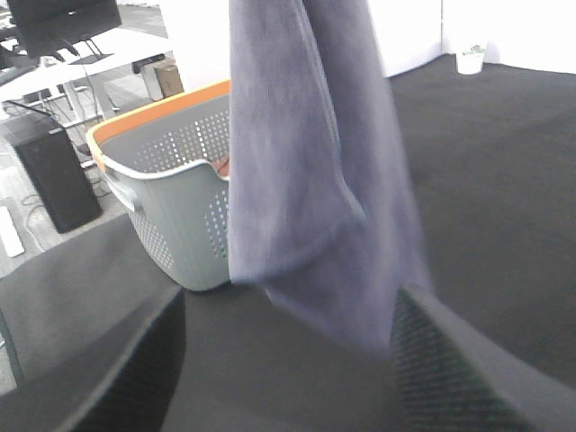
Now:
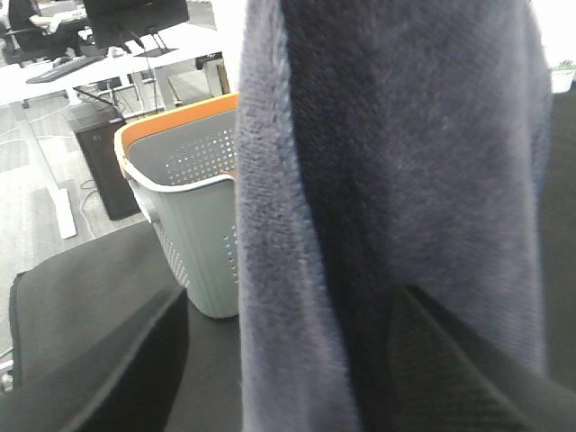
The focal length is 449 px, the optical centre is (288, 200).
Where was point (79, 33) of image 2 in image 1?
[2, 44]
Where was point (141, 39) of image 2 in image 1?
[74, 46]
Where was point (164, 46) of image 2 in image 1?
[99, 52]
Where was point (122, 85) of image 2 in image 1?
[53, 96]
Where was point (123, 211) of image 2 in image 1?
[72, 223]
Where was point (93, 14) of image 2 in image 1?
[22, 24]
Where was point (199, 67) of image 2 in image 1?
[136, 71]
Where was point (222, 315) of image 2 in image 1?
[206, 287]
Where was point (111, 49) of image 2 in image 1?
[42, 58]
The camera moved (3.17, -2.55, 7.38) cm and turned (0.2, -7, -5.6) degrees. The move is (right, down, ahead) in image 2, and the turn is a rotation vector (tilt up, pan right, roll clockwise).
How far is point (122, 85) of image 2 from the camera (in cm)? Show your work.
Match in image 1: (53, 96)
Lens distortion: small
Without the rotation = (53, 96) rotated by (-0.2, 7, 5.6) degrees = (129, 84)
Disparity in x = 129 - 122 = 7 px, too small to triangulate
Depth by eye ≈ 322.1 cm
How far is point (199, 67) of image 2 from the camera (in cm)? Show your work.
Match in image 1: (136, 71)
Lens distortion: small
Without the rotation = (136, 71) rotated by (-0.2, 7, 5.6) degrees = (208, 66)
Disparity in x = 208 - 199 = 9 px, too small to triangulate
Depth by eye ≈ 212.7 cm
